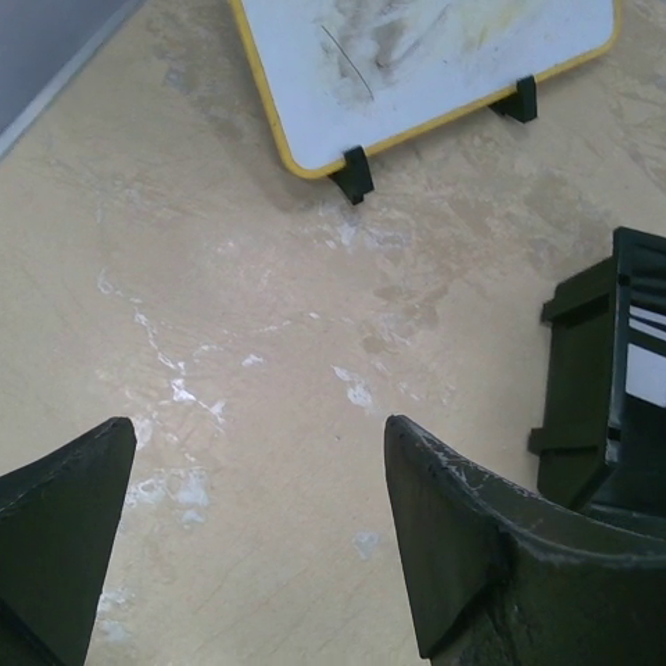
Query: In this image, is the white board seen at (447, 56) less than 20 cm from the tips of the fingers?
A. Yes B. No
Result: B. No
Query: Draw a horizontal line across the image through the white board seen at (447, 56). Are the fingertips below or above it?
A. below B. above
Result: A. below
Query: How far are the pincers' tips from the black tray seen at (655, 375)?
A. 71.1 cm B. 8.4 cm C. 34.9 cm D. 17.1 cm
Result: C. 34.9 cm
